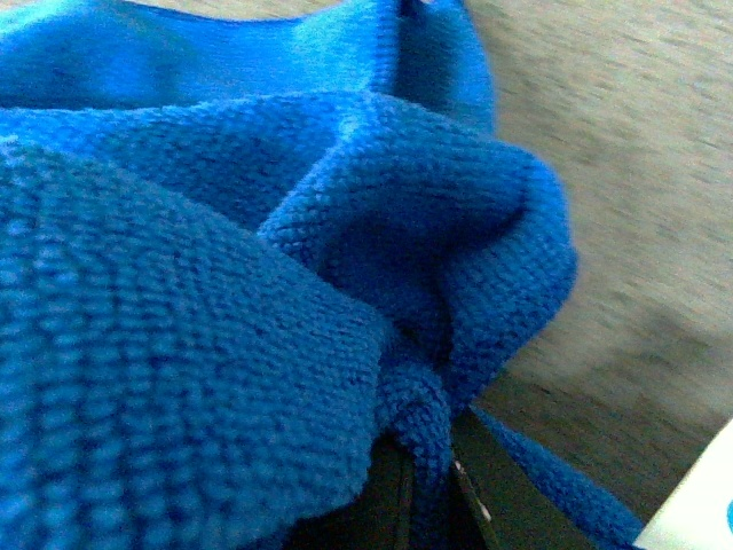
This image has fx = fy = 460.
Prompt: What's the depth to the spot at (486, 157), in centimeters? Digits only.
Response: 7.5

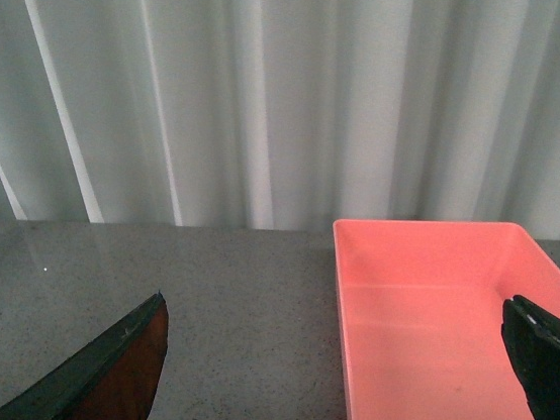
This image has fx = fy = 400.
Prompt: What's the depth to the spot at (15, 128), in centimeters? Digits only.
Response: 67.3

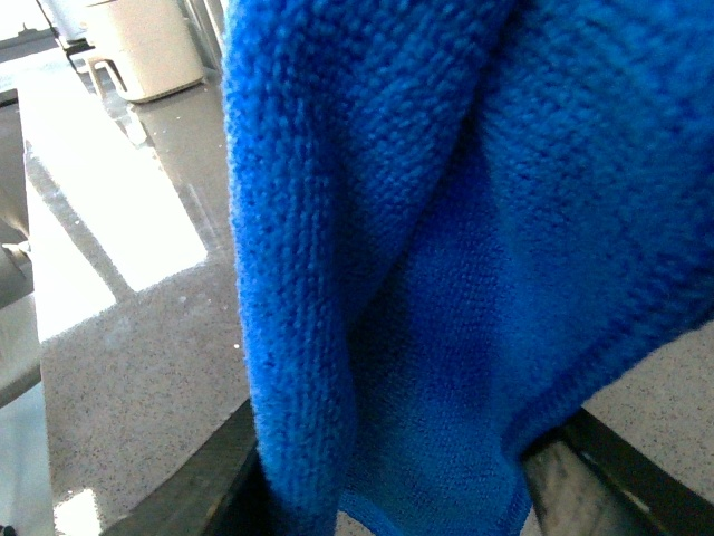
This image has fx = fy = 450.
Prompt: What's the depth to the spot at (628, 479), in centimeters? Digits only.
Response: 6.4

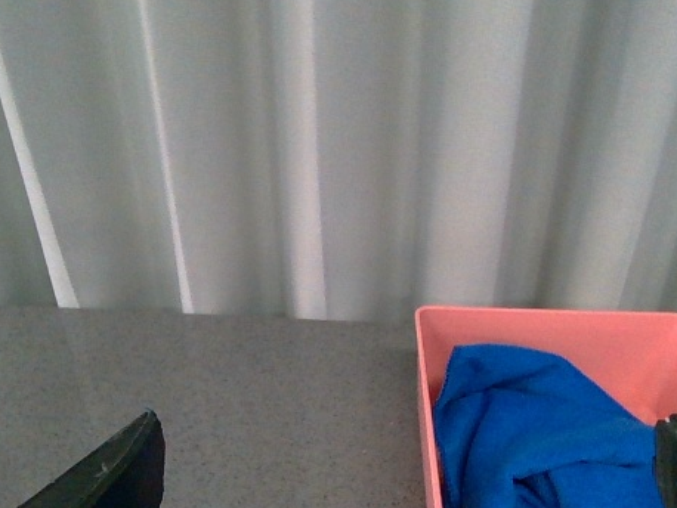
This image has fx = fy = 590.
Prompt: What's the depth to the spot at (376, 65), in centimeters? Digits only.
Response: 58.8

